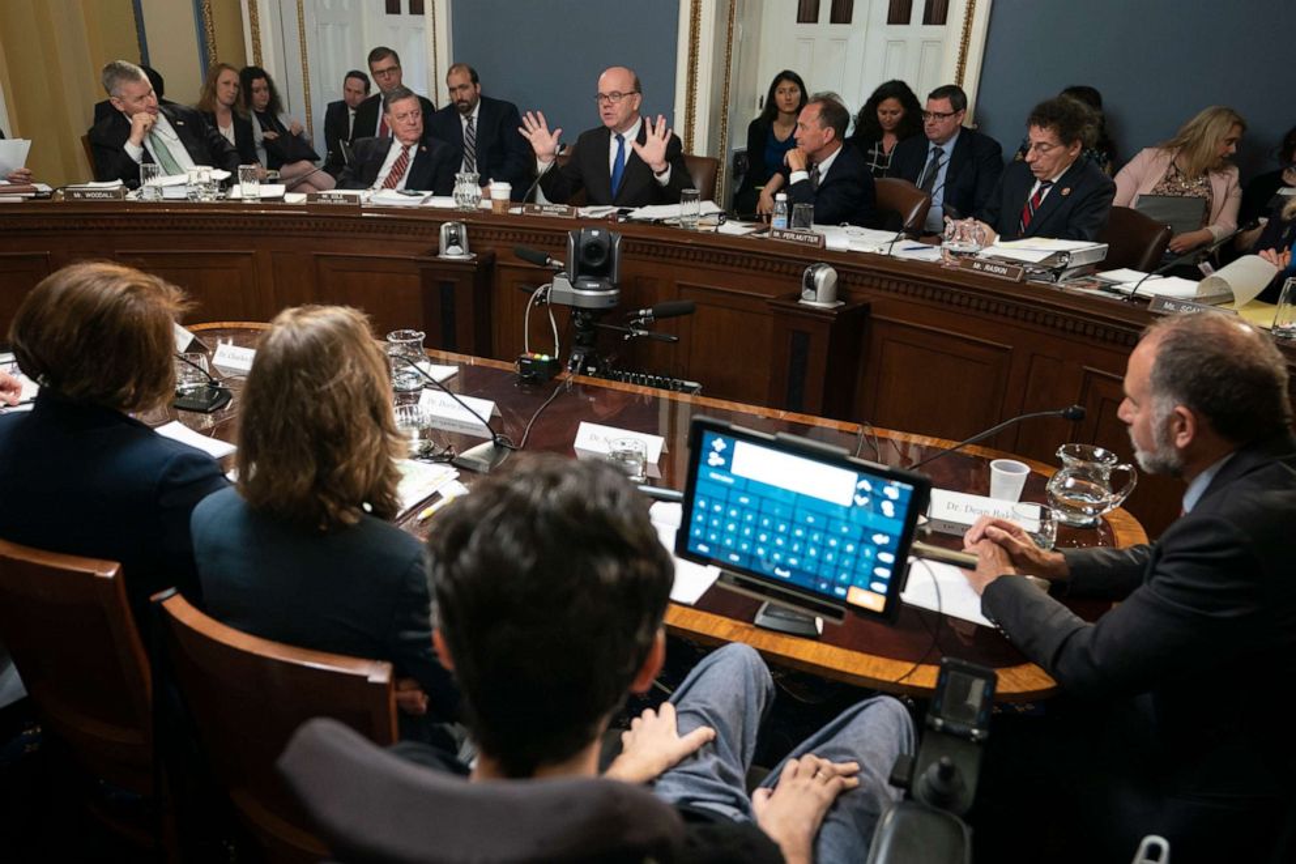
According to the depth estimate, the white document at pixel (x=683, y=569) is 8.2 ft from the camera.
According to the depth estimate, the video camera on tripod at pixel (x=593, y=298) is 12.7 ft from the camera.
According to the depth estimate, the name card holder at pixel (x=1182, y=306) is 11.4 ft from the camera.
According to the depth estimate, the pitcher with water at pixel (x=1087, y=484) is 8.9 ft from the camera.
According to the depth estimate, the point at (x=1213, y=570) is 7.0 ft from the camera.
